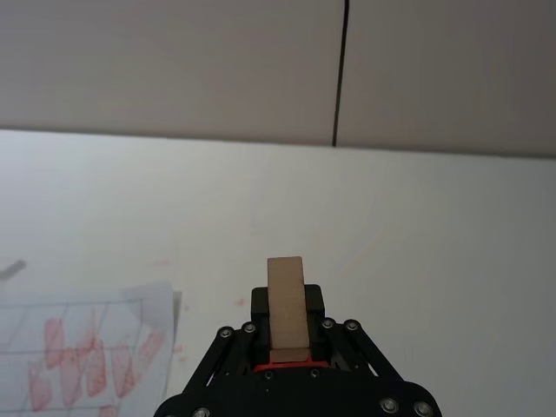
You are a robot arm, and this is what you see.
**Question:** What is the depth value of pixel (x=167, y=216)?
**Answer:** Maybe 34.7 centimeters.

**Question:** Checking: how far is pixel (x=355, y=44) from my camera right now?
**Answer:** Looks like 36.5 centimeters.

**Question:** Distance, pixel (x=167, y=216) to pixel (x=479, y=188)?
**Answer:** That's roughly 34.2 centimeters.

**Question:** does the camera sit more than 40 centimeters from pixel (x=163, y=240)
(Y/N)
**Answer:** N

